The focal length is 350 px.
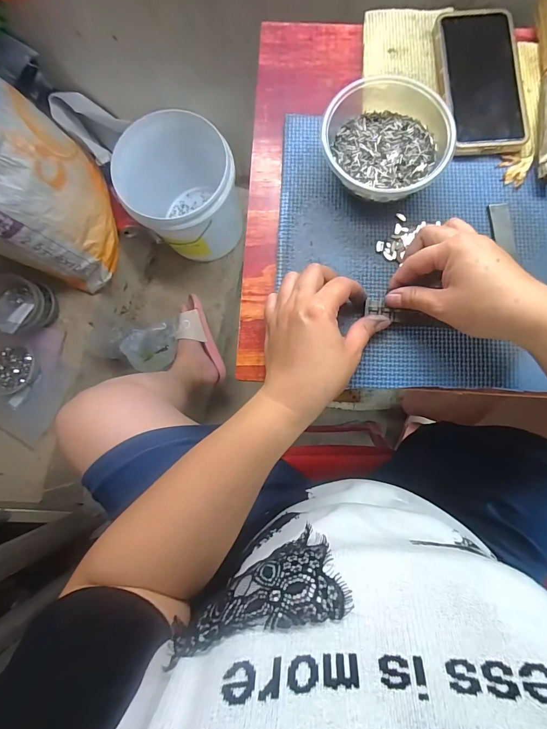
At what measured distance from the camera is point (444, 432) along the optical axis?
583mm

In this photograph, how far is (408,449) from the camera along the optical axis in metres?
0.60

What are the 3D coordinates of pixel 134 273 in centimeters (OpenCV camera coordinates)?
(-40.0, -26.5, 104.1)

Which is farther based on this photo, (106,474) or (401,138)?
(106,474)

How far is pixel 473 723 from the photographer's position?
0.487ft

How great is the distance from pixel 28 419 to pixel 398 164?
97.4cm

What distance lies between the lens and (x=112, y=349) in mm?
963

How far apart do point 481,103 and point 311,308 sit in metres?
0.29

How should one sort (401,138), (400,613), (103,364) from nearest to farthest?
(400,613) → (401,138) → (103,364)

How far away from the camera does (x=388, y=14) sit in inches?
14.48

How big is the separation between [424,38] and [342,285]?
31.4 centimetres

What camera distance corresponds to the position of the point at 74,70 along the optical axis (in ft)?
2.66

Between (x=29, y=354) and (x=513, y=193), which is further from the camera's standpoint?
(x=29, y=354)

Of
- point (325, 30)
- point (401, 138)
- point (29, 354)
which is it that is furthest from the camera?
point (29, 354)

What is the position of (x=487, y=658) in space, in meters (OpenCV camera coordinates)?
(0.103, 0.140, 0.162)

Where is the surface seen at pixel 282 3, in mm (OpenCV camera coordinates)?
(16, -561, 537)

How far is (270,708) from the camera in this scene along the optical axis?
156 millimetres

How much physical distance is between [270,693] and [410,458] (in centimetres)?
50.4

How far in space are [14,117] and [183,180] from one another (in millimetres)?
465

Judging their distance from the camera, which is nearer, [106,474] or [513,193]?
[513,193]

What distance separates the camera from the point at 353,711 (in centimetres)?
15.8

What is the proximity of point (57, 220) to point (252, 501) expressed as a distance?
732 mm

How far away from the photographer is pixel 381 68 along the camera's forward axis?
36.2 cm
